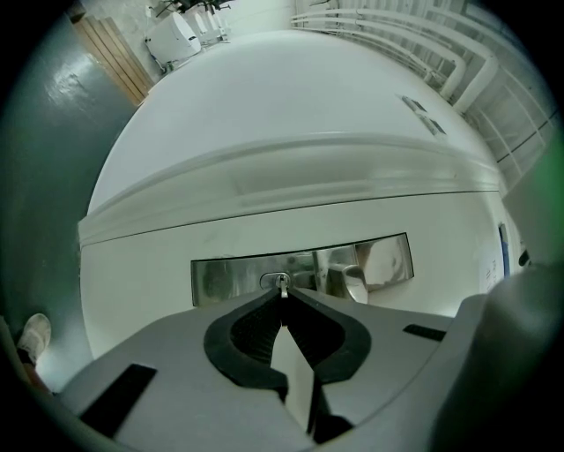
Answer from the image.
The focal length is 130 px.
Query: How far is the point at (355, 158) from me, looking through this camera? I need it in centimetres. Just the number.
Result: 17.2
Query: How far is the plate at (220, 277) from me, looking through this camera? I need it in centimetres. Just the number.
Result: 16.0
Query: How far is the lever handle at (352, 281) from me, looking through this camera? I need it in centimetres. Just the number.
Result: 9.9
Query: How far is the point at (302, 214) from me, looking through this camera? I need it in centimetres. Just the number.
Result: 17.5
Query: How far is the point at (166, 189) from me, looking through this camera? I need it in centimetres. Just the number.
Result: 18.7
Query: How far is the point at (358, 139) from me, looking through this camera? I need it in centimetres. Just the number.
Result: 17.0
